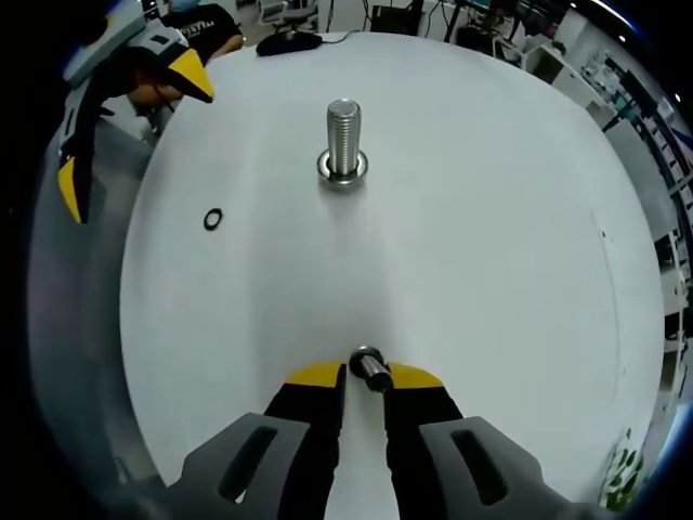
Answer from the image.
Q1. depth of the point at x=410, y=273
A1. 146 mm

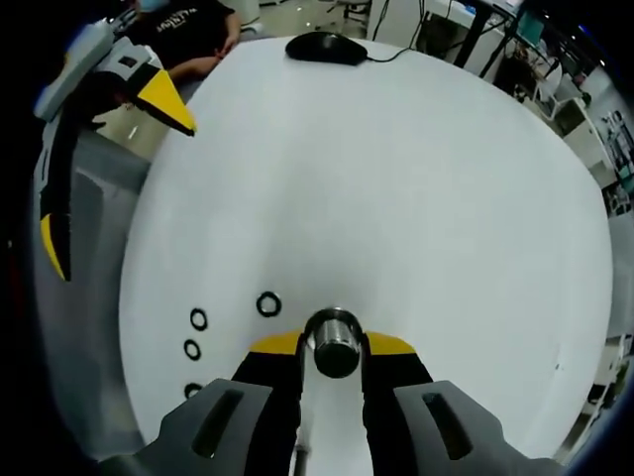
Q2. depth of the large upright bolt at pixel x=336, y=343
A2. 75 mm

